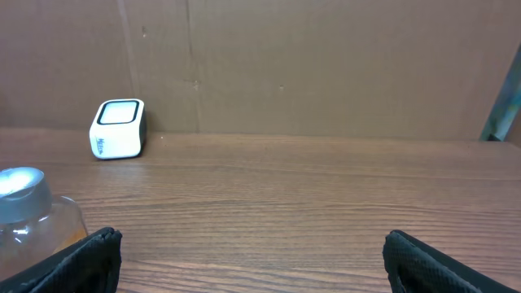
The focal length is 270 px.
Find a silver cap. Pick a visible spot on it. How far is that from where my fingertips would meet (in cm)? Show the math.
Where the fingertips would meet: at (257, 242), depth ≈ 9.5 cm
Silver cap: at (26, 198), depth ≈ 16.5 cm
Forward = object depth - fingertip depth = 16.5 - 9.5 = 7.0 cm
Right of the fingertips ≈ -14.6 cm
Down from the fingertips ≈ -0.1 cm
Distance = √(forward² + right² + down²) = √(7.0² + (-14.6)² + (-0.1)²) = 16.2 cm
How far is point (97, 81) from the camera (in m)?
0.61
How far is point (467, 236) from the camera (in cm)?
34.1
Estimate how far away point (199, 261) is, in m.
0.30
